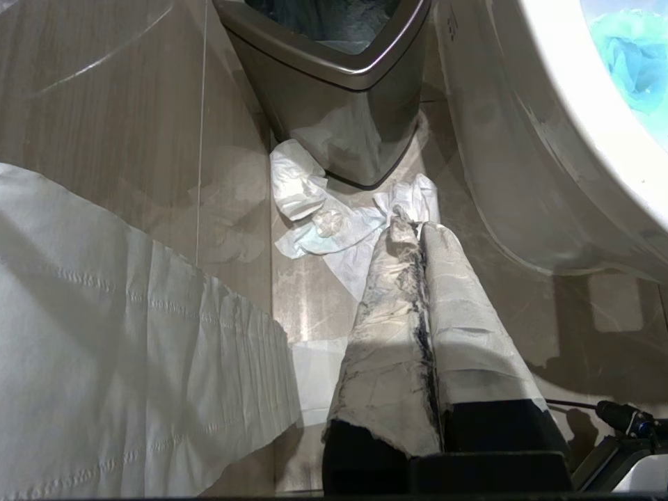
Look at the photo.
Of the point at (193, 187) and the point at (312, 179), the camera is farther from the point at (312, 179).
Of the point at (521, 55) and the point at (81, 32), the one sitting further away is the point at (81, 32).
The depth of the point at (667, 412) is 24 inches.
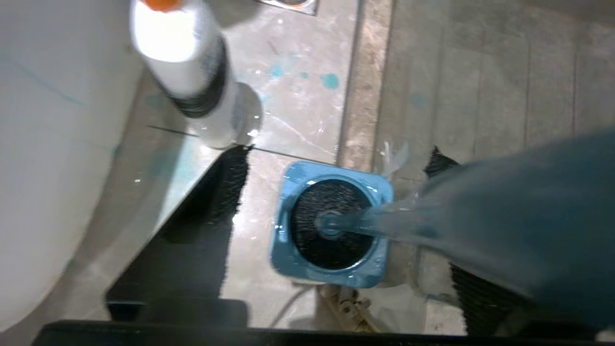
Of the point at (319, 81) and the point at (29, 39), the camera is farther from the point at (319, 81).
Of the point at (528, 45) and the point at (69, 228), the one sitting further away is the point at (528, 45).
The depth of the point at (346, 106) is 18 inches.
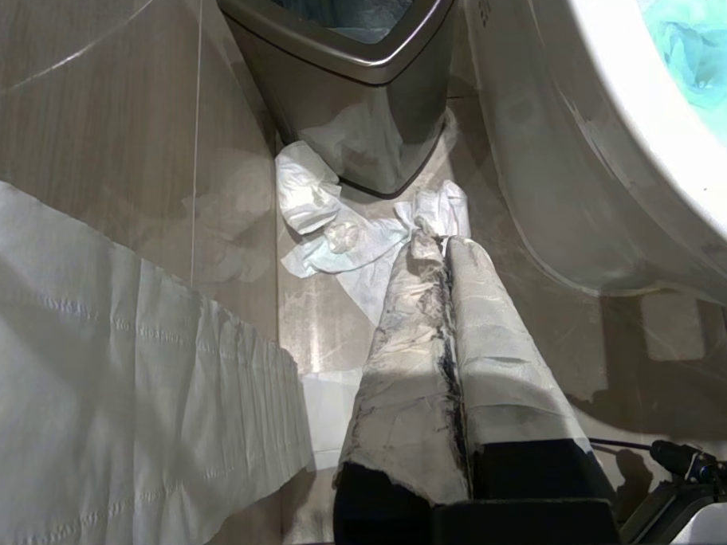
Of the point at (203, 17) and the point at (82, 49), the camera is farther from the point at (203, 17).
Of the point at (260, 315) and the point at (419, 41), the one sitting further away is the point at (260, 315).
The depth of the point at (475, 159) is 30 inches.
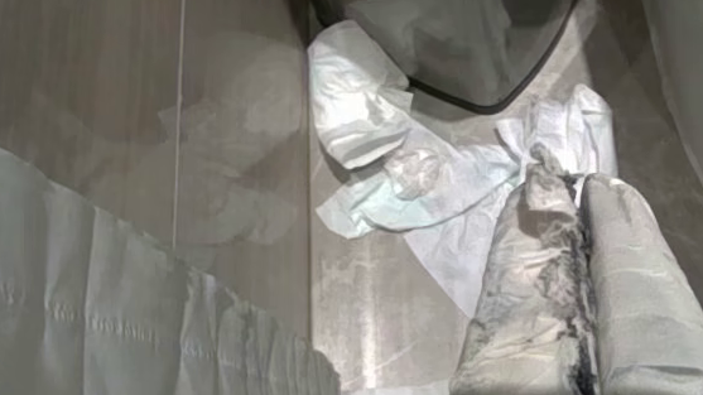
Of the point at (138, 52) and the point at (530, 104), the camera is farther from the point at (530, 104).
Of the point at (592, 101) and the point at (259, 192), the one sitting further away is the point at (592, 101).
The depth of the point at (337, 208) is 29 inches.
